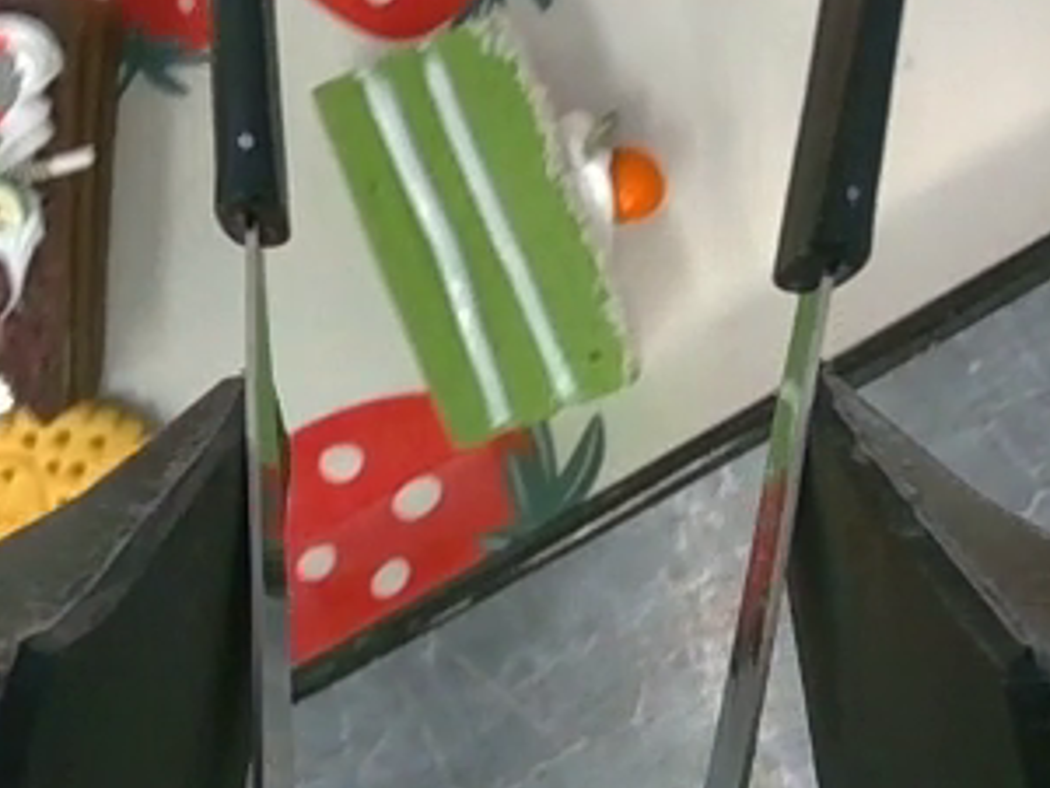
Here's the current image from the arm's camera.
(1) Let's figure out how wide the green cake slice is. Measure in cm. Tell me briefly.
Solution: The green cake slice has a width of 3.4 cm.
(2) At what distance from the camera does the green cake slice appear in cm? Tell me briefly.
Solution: The range from the camera to the green cake slice is 24.4 cm.
